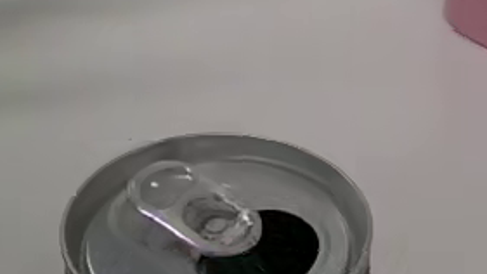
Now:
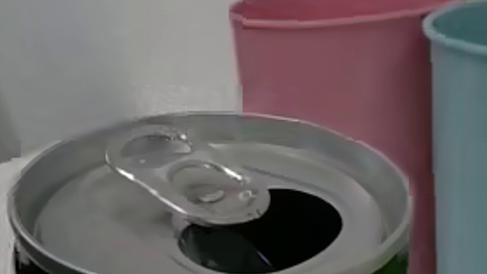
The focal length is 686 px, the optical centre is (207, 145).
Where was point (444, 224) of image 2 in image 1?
out of view
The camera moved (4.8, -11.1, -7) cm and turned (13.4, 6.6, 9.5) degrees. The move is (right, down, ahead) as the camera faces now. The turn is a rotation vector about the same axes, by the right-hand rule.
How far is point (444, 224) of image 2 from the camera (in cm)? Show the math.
In image 1: out of view, so can't triangulate
Estimated depth ≈ 36.7 cm
